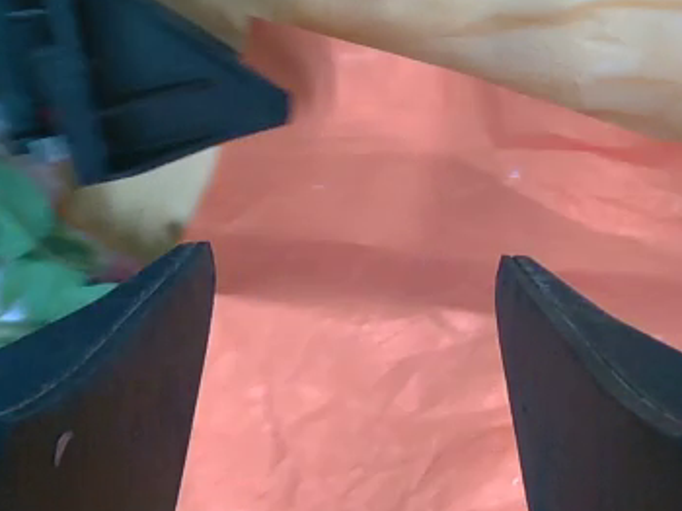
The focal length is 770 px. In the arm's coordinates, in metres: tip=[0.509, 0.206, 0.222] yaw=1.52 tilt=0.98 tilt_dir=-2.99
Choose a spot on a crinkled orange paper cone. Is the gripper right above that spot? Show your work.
Crinkled orange paper cone: pixel (351, 510)
Going straight down, the gripper lands at: (467, 251)
Gap right in the picture: about -0.049 m
Gap up in the picture: about -0.105 m
Picture right, in the arm's axes = (cos(yaw), sin(yaw)) = (cos(1.52), sin(1.52)) = (0.051, 0.999)
Picture up, in the arm's axes = (-sin(yaw), cos(yaw)) = (-0.999, 0.051)
Move = gap right * picture right + gap up * picture up = -0.049 * (0.051, 0.999) + (-0.105) * (-0.999, 0.051) = (0.102, -0.054) m
Target = tip + move = (0.509, 0.206) + (0.102, -0.054) = (0.611, 0.152) m
Distance to move = sqrt(0.102^2 + (-0.054)^2) = 0.115 m
Lined up (within 0.02 m)? 0.115 >= 0.02, so no
